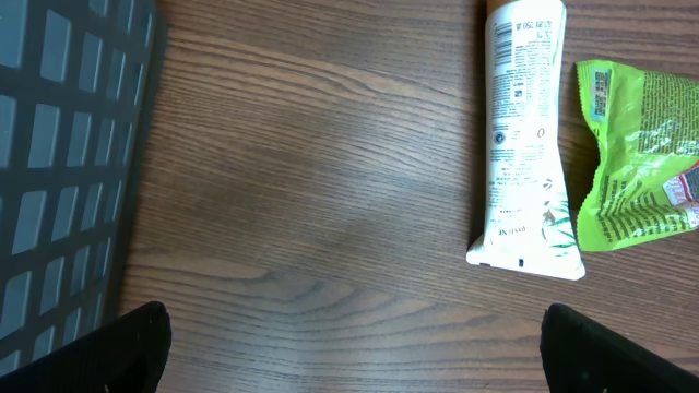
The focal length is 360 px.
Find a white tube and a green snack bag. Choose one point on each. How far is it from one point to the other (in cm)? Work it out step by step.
White tube: pixel (528, 243), depth: about 24.0 cm
Green snack bag: pixel (639, 209), depth: about 25.6 cm
Difference in the image plane: about 9.3 cm
Depth difference = 25.6 - 24.0 = 1.6 cm
Distance = sqrt(difference in the image plane^2 + depth difference^2) = sqrt(9.3^2 + 1.6^2) = 9.4 cm
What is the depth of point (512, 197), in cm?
23.5
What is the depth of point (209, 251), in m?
0.274
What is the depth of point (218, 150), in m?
0.268
